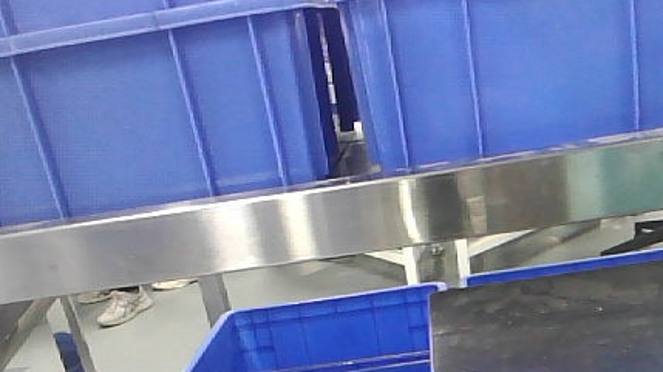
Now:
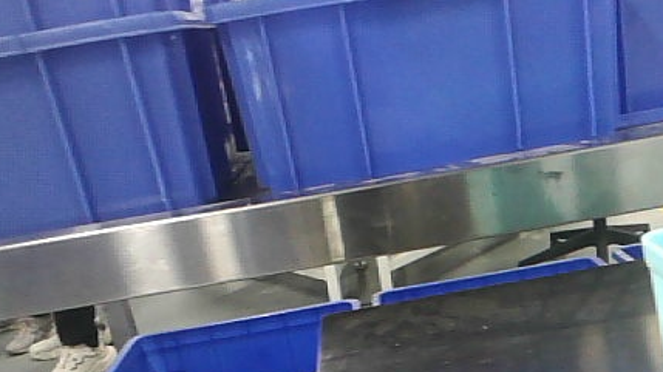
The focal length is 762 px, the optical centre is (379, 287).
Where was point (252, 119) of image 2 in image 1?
[368, 97]
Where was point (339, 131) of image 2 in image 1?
[452, 110]
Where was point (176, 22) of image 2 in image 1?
[301, 0]
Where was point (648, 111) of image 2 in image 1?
out of view
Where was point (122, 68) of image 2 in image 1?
[248, 46]
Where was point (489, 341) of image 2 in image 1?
[605, 323]
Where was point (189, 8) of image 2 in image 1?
out of view
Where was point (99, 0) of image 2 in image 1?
out of view
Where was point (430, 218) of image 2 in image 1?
[544, 198]
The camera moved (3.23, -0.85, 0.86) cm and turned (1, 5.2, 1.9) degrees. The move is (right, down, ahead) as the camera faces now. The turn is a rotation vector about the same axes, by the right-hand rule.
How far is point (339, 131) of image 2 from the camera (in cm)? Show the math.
Same point in image 1: (452, 110)
Lens distortion: small
With the camera's turn undone = (452, 110) rotated by (-1, -5.2, -1.9) degrees = (377, 124)
Disparity in x = 377 - 339 = 38 px
Pixels from centre = 377 - 379 = -2 px
Depth = (focal length · move right - pixels from centre · move ahead) / disparity = (762 · 3.23 - (-2) · 0.86) / 38 = (2461.26 - (-1.72)) / 38 = 2462.98 / 38 = 64.8 cm
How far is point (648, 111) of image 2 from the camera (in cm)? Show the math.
Same point in image 1: out of view, so can't triangulate
Estimated depth ≈ 74.4 cm
